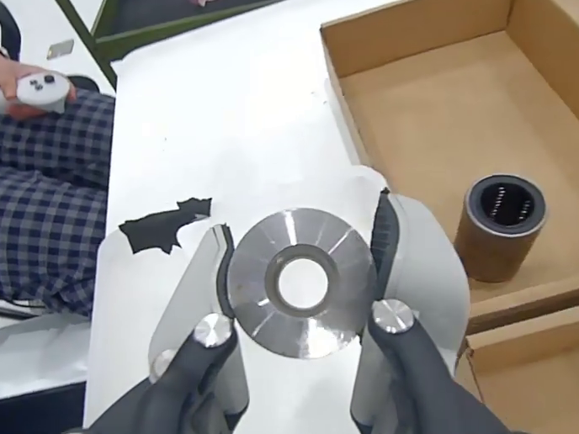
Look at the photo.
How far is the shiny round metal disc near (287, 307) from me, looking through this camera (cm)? 11 cm.
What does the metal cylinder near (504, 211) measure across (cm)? 5 cm.
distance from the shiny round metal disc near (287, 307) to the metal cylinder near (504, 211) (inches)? 9 in.
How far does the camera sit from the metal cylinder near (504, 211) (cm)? 27 cm.
